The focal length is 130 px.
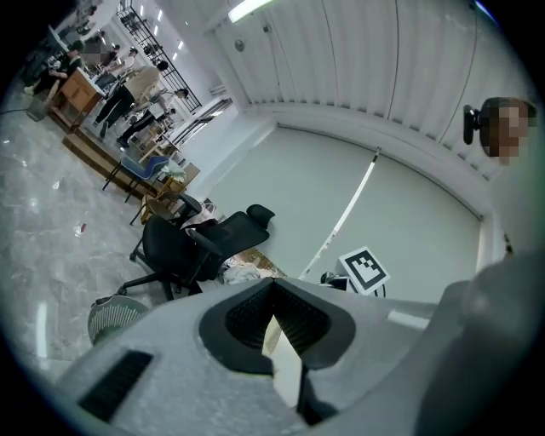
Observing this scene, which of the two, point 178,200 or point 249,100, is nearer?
point 178,200

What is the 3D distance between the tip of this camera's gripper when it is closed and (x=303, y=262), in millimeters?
1067

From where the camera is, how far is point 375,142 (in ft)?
4.113

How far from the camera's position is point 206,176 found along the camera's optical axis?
1776 millimetres

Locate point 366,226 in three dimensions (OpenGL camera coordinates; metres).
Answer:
(0.860, -0.112, -1.019)

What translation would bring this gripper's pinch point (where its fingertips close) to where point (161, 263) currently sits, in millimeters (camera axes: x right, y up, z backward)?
(-603, -209, -430)

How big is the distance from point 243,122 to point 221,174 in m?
1.296

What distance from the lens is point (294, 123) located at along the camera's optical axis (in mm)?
1922

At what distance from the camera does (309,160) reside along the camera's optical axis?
153.8 centimetres

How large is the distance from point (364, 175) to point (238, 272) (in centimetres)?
160.2

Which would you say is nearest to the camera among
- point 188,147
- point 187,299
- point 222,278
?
point 187,299

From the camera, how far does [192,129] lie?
14.003 feet

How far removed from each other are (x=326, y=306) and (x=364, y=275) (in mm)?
134

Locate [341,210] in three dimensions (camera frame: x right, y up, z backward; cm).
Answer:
(67.3, 3.9, -115.6)

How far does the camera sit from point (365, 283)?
0.138 metres

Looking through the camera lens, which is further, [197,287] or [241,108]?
[241,108]

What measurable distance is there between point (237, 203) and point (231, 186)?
34.4 cm

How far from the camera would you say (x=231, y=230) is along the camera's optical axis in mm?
1147

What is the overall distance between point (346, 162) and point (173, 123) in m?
7.243

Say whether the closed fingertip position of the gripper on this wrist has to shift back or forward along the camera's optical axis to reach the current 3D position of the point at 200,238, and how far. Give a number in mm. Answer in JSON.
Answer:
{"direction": "forward", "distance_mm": 486}

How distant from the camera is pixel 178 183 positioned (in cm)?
149.4

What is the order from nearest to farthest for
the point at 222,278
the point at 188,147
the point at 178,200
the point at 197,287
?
the point at 222,278 < the point at 197,287 < the point at 178,200 < the point at 188,147

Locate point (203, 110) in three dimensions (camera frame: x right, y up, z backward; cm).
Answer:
(-317.0, 480.0, -450.7)

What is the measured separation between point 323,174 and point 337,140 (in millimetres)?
677

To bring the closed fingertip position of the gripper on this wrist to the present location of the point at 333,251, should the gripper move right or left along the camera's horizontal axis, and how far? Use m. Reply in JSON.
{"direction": "right", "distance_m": 0.522}

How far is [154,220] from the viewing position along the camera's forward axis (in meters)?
0.740

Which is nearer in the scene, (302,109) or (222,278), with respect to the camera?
(222,278)
